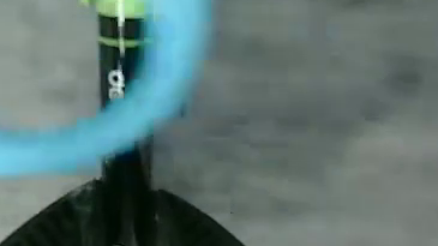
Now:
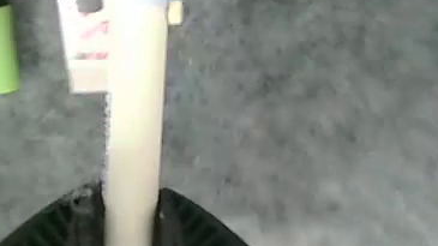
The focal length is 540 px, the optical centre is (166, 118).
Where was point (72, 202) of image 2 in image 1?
on the gripper
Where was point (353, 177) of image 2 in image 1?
out of view
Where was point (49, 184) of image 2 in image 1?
out of view
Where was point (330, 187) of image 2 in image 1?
out of view
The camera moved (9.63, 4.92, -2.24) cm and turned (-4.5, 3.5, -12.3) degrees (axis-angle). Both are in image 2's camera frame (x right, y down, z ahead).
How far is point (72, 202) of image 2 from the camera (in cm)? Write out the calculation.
Match in image 1: it moves with the camera, so can't triangulate
Depth ≈ 12.0 cm
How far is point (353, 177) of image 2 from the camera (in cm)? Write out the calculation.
Match in image 1: out of view, so can't triangulate
Depth ≈ 17.5 cm
